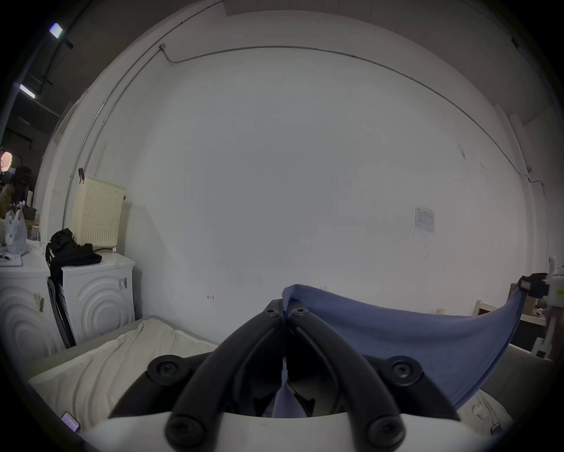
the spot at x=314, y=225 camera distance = 908 mm.
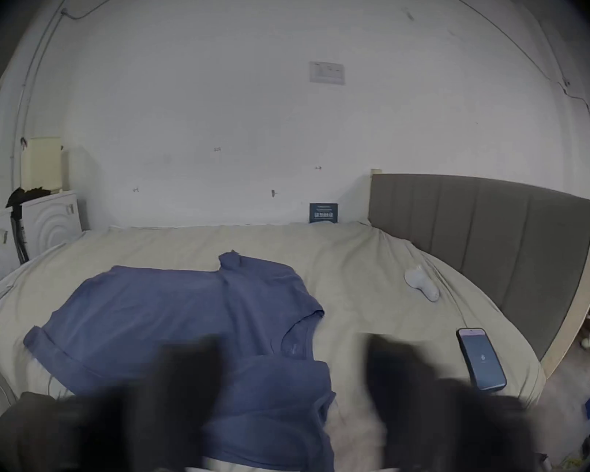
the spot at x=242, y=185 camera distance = 1222 mm.
